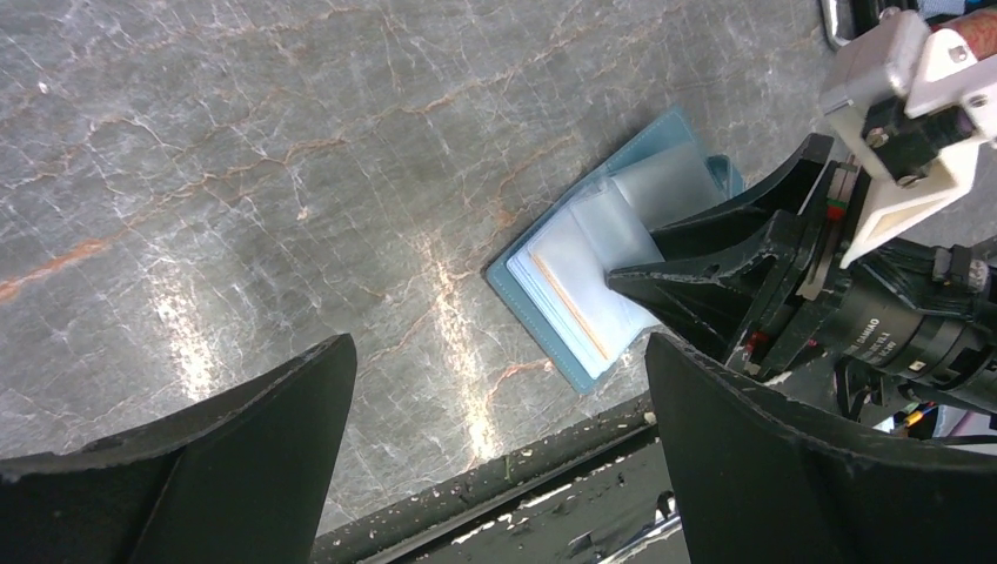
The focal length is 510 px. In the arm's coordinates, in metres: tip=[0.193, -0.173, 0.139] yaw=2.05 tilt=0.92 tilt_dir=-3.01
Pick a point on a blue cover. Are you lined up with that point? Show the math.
Blue cover: pixel (666, 134)
Going straight down, the gripper lands at: (402, 310)
Gap right in the image ~ 0.162 m
Gap up in the image ~ 0.105 m
Image right, in the arm's axes = (cos(yaw), sin(yaw)) = (cos(2.05), sin(2.05)) = (-0.461, 0.887)
Image up, in the arm's axes = (-sin(yaw), cos(yaw)) = (-0.887, -0.461)
Move = gap right * image right + gap up * image up = 0.162 * (-0.461, 0.887) + 0.105 * (-0.887, -0.461) = (-0.168, 0.095) m
Target = tip + move = (0.193, -0.173) + (-0.168, 0.095) = (0.025, -0.078) m
Distance to move = sqrt((-0.168)**2 + 0.095**2) = 0.193 m
Lined up (within 0.02 m)? 0.193 >= 0.02, so no
